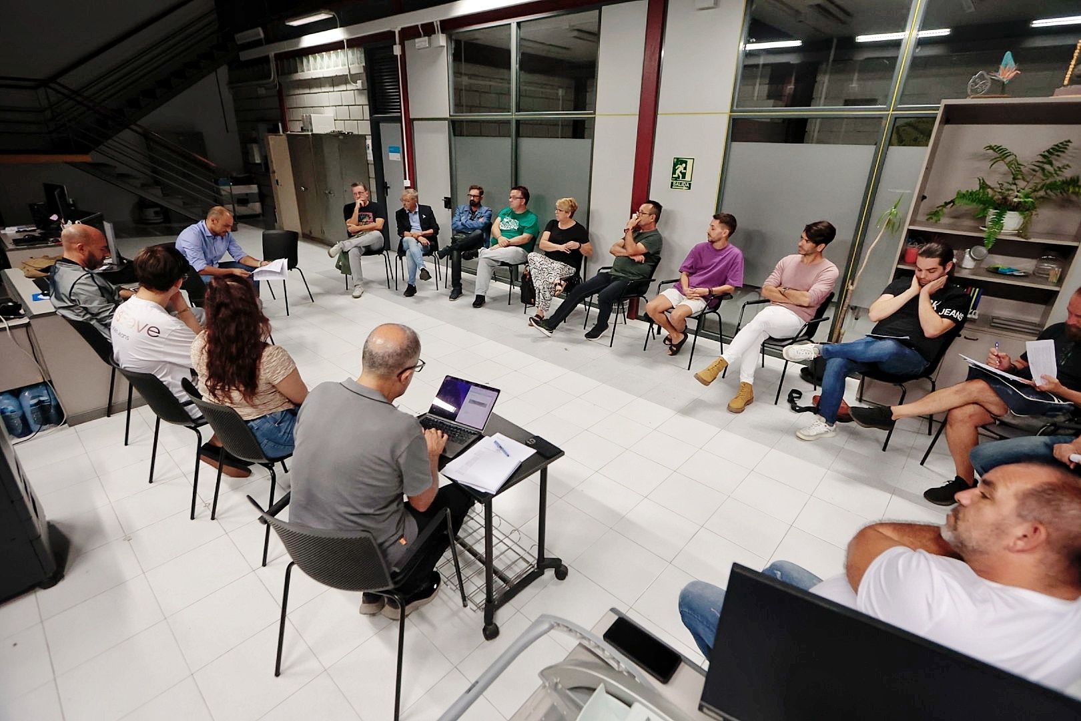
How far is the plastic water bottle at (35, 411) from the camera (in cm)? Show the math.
Edges: (27, 387), (43, 429)
True span ≈ 28.5 cm
Span in the image = √((43 − 27)² + (429 − 387)²) = 45 px
Focal length ≈ 510 px
Distance = focal length × true span ÷ span in the image = 510 × 28.5 ÷ 45 = 323.0 cm
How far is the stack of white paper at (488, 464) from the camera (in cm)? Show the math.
Edges: (441, 472), (535, 451)
True span ≈ 35.2 cm
Span in the image = √((535 − 441)² + (472 − 451)²) = 96 px
Distance = focal length × true span ÷ span in the image = 510 × 35.2 ÷ 96 = 187.0 cm
